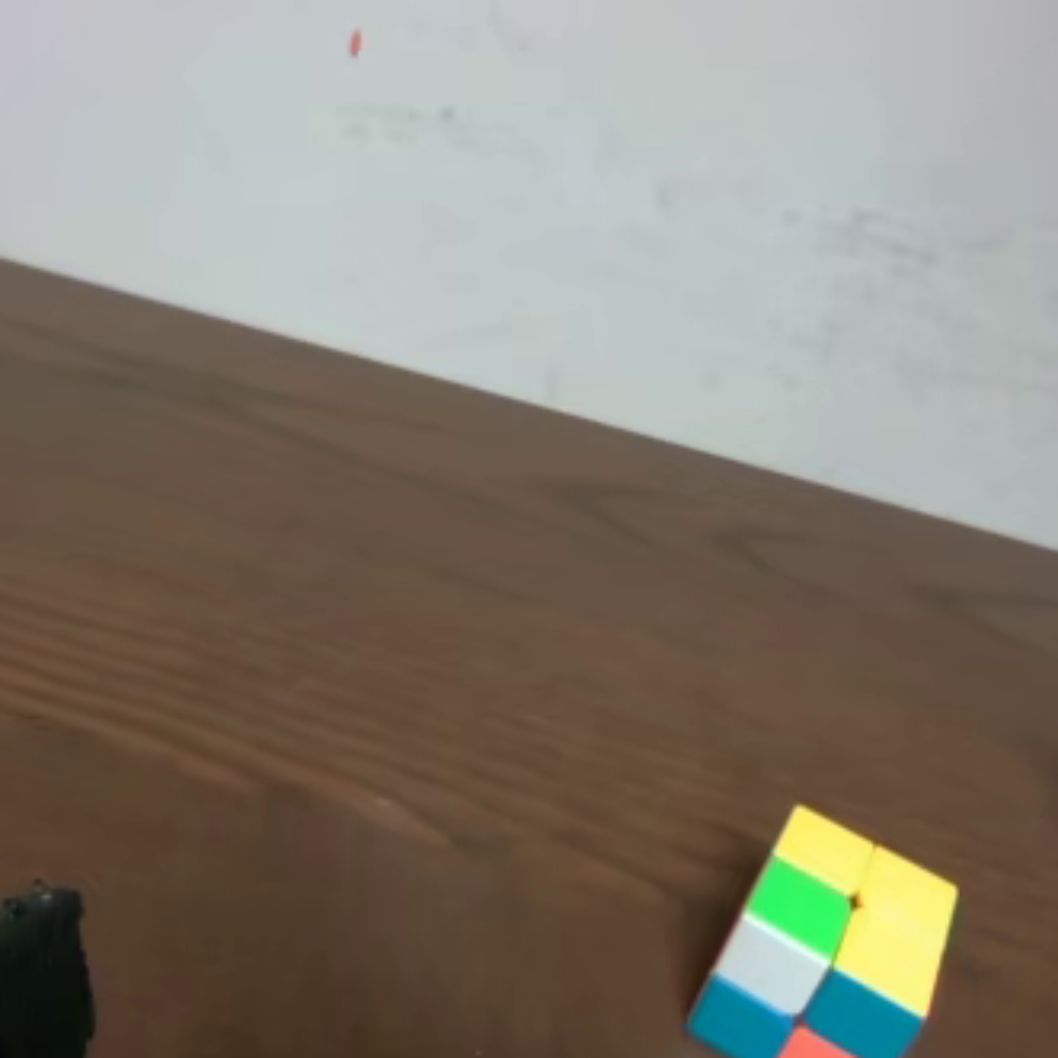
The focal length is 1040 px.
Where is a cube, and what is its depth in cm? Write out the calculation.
Position in the image: (813, 1002)
Edges: (739, 920), (926, 1017)
Apparent span = sqrt((926 - 739)^2 + (1017 - 920)^2) = 211 px
Physical span ≈ 4.9 cm
Depth = focal length * physical span / apparent span = 1040 * 4.9 / 211 = 24.2 cm
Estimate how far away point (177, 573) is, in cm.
40.6
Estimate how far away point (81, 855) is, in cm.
28.7
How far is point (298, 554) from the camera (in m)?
0.436
